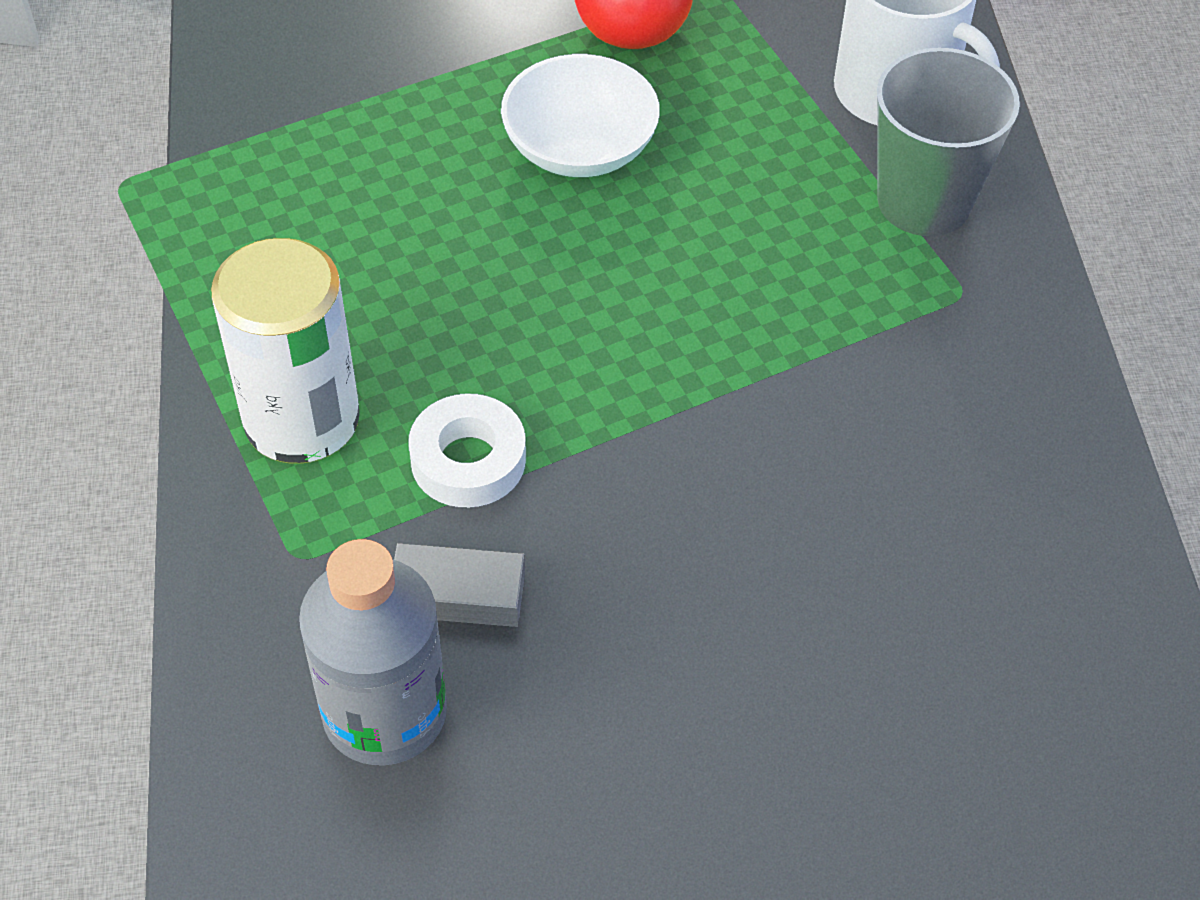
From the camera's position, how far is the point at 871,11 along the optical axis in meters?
1.135

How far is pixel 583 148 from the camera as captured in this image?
1.178 m

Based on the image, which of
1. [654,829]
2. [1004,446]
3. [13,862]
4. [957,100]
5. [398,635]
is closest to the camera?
[398,635]

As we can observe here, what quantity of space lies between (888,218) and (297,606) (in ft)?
1.452

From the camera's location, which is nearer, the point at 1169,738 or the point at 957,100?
the point at 1169,738

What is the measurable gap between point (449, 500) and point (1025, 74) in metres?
1.597

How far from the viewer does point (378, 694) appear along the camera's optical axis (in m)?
0.869

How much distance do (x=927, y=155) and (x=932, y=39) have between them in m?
0.105

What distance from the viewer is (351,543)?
0.844 m

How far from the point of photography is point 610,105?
47.02 inches

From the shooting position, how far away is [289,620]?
0.978m

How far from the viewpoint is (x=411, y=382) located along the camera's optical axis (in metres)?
1.071

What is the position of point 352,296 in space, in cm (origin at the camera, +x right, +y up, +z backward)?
(-14.9, 9.2, -110.9)

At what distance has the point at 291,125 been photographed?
1192mm

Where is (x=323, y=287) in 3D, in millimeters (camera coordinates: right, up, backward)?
(-143, 84, -953)

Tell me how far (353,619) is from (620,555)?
0.204 meters

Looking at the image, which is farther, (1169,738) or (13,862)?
(13,862)
